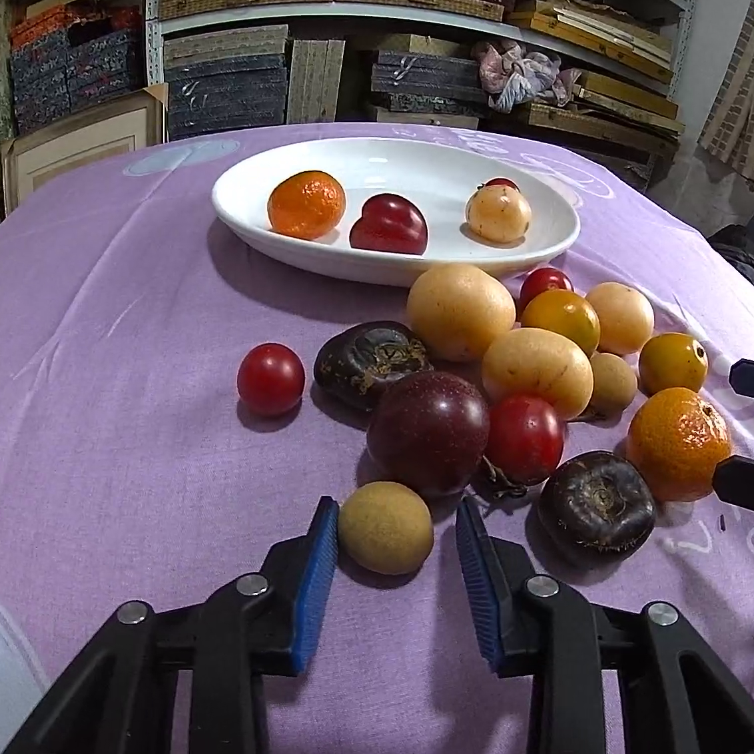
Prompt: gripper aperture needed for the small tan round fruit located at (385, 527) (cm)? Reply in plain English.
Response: The small tan round fruit located at (385, 527) is roughly 2.7cm across.

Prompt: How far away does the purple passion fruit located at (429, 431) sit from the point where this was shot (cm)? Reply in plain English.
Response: Seen from the camera, the purple passion fruit located at (429, 431) lies at a depth of 11.7cm.

